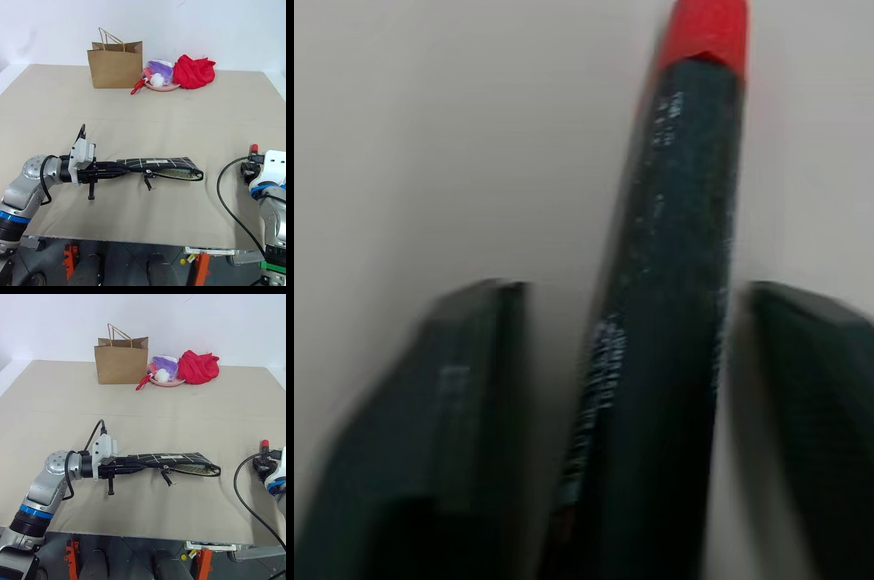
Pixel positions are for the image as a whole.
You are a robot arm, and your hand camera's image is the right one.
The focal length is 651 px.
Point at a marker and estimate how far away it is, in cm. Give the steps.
Position in the image: (661, 319)
Edges: (596, 302), (727, 314)
Apparent span = √((727 - 596)² + (314 - 302)²) = 132 px
Real span ≈ 1.8 cm
Distance from the camera = focal length × real span / apparent span = 651 × 1.8 / 132 = 8.9 cm
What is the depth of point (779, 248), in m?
0.109
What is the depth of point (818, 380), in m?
0.072
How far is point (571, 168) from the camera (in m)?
0.113
